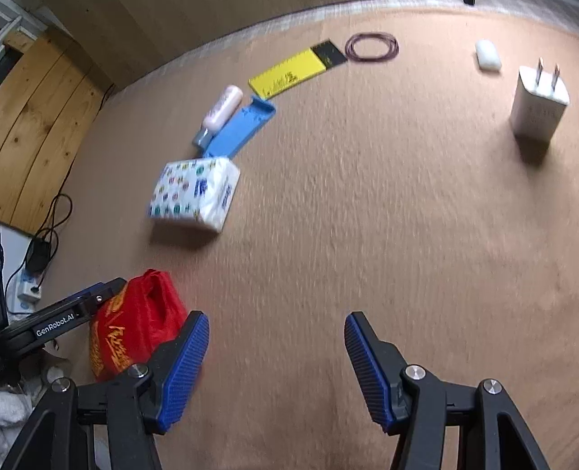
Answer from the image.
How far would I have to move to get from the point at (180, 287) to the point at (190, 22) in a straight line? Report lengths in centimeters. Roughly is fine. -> 42 centimeters
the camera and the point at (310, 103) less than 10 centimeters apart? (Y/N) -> N
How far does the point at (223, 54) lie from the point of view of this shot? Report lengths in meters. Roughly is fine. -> 0.33 meters
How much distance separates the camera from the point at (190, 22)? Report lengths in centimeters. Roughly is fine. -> 34 centimeters
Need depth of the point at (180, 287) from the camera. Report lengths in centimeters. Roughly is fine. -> 22 centimeters
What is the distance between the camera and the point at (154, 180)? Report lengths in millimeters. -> 284 millimeters
